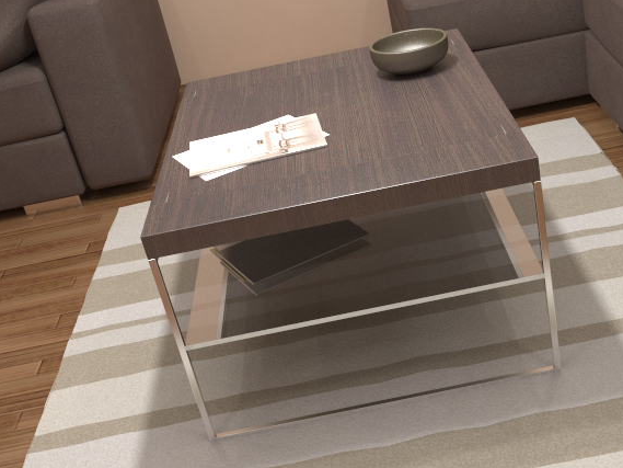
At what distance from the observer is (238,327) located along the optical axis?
7.37 feet

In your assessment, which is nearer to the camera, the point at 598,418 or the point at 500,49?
the point at 598,418

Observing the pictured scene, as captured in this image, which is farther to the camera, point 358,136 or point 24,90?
point 24,90

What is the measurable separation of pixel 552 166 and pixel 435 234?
40.6 inches

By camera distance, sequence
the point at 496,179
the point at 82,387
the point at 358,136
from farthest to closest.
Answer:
the point at 82,387, the point at 358,136, the point at 496,179

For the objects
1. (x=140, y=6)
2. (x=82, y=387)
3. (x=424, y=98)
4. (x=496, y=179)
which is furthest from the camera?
(x=140, y=6)

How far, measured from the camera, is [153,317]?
116 inches

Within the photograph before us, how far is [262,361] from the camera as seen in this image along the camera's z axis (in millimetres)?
2594

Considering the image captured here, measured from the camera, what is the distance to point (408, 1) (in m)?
3.59

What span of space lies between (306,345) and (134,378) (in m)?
0.47

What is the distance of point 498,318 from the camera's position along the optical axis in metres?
2.52

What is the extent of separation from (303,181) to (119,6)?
2.05 m

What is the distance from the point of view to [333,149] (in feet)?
7.59

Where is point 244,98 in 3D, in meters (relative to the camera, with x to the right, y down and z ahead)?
(-0.19, -0.38, 2.82)

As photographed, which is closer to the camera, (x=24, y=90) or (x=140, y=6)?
(x=24, y=90)

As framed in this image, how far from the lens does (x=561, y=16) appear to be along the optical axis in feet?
11.8

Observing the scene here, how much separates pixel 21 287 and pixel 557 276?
5.90ft

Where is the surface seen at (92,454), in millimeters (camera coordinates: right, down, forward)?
(-528, 533, 2378)

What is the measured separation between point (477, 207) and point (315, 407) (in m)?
0.68

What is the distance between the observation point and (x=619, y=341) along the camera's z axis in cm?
232

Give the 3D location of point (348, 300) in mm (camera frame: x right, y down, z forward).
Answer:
(87, 155, 2245)

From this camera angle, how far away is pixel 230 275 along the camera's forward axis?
8.17 ft

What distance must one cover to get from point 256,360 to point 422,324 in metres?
0.45
